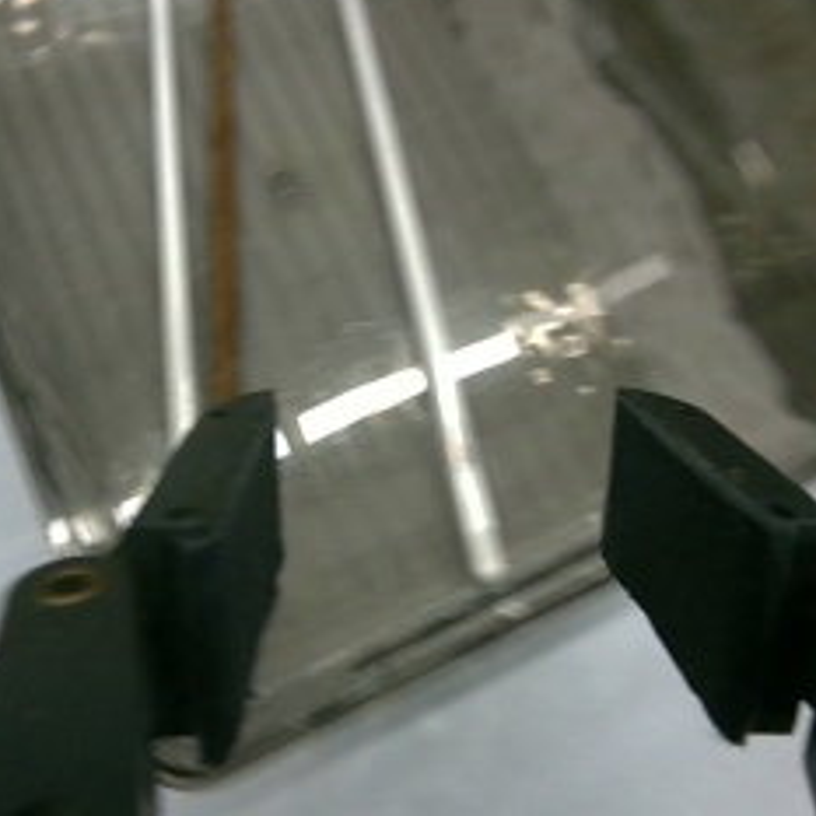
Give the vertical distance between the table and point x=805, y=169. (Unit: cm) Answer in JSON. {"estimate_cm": 5}
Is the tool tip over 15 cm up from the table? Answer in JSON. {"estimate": false}
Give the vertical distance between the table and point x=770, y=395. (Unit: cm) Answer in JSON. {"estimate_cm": 0}
